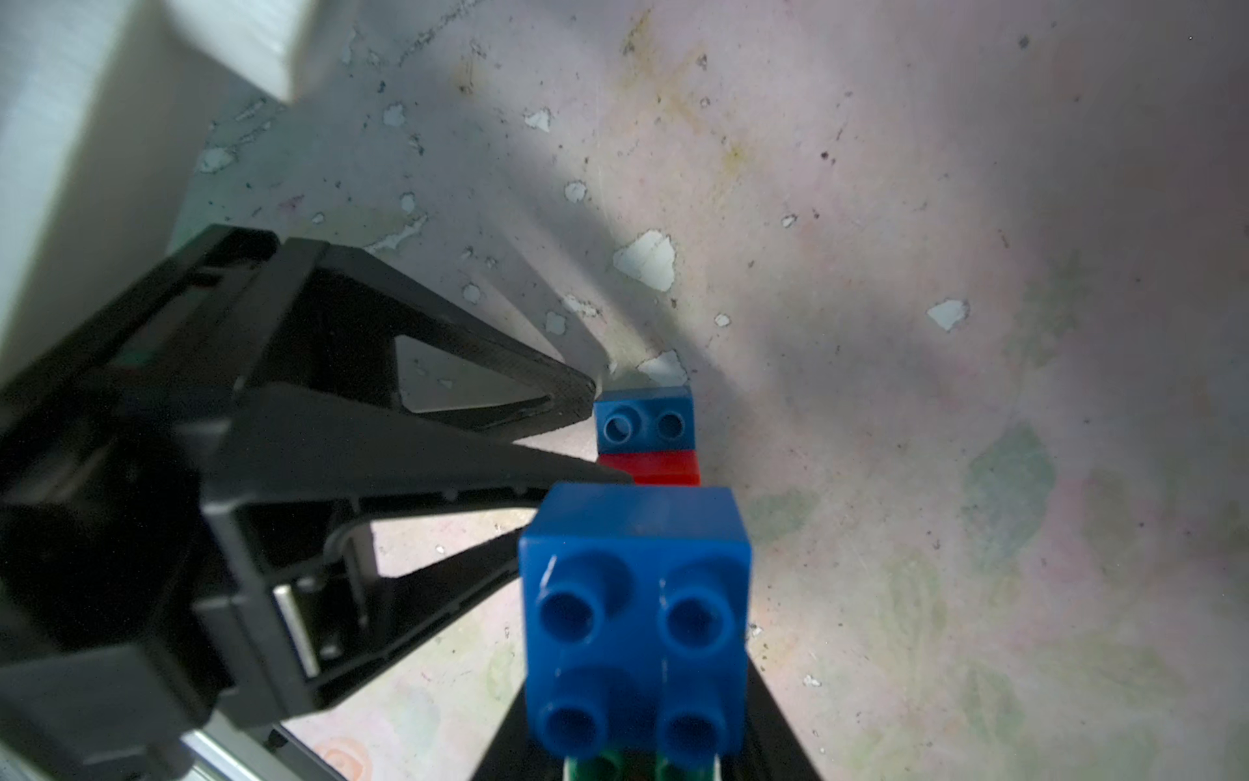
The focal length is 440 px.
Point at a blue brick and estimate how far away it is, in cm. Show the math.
Location: (644, 421)
Opposite edges: (595, 422), (693, 418)
Apparent size = sqrt((693 - 595)**2 + (422 - 418)**2) = 98 px
Physical size ~ 3.0 cm
Distance from the camera = focal length * physical size / apparent size = 440 * 3.0 / 98 = 13.5 cm
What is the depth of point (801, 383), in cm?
15.4
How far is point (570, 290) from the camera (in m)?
0.15
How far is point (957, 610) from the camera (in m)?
0.17
